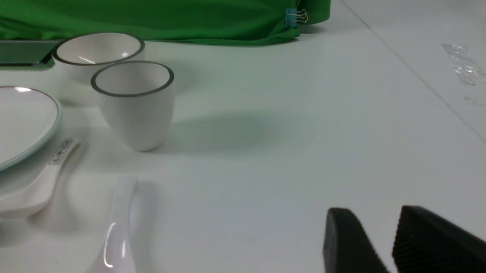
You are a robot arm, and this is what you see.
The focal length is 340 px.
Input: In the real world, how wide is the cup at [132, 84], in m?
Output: 0.072 m
